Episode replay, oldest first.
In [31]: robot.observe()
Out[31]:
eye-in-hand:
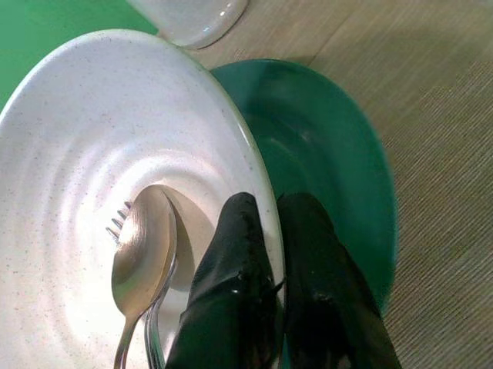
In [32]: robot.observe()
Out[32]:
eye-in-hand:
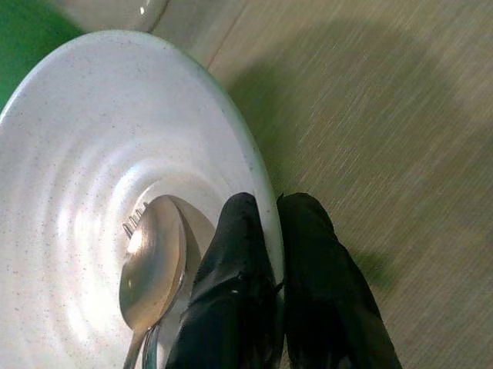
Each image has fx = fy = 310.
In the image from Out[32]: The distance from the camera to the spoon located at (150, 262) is 137 millimeters.
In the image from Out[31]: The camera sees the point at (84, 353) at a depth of 152 millimeters.
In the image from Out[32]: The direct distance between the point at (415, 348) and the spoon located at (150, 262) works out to 108 millimeters.
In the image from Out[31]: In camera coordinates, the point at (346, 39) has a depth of 206 millimeters.
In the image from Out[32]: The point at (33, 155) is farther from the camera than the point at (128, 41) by 49 millimeters.
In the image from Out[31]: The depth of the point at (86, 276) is 168 millimeters.
